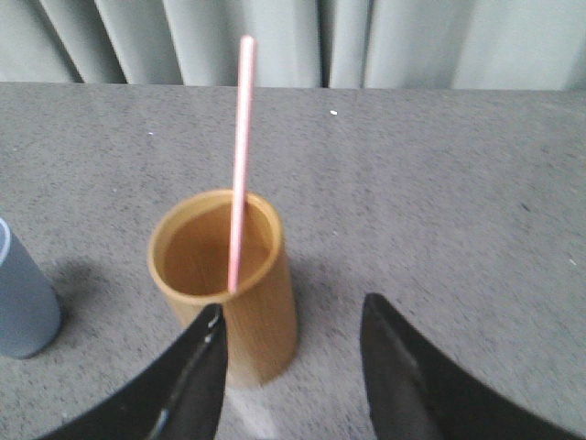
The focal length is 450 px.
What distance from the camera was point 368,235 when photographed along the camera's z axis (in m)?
0.421

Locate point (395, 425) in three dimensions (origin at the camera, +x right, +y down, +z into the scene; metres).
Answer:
(0.020, 0.041, 0.086)

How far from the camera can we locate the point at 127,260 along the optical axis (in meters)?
0.422

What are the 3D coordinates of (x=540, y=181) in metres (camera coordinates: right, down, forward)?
(0.247, -0.027, 0.448)

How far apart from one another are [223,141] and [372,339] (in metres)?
0.449

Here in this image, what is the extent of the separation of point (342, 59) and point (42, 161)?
374 mm

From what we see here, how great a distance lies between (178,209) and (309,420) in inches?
6.79

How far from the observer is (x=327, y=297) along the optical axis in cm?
38.0

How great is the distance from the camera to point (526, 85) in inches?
21.81

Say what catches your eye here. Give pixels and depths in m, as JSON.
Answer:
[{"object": "pale pink chopstick", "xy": [241, 160], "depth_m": 0.277}, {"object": "yellow bamboo cylinder", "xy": [233, 290], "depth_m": 0.245}]

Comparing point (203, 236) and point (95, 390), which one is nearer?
point (203, 236)

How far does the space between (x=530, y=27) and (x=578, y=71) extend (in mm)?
80

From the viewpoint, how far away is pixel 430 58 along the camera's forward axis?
55.5cm

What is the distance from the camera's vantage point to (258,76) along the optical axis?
1.981 feet

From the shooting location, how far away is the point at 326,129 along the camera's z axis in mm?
526

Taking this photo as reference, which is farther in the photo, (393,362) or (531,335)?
(531,335)

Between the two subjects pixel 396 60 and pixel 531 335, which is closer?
pixel 531 335

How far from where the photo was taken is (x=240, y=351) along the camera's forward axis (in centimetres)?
28.2
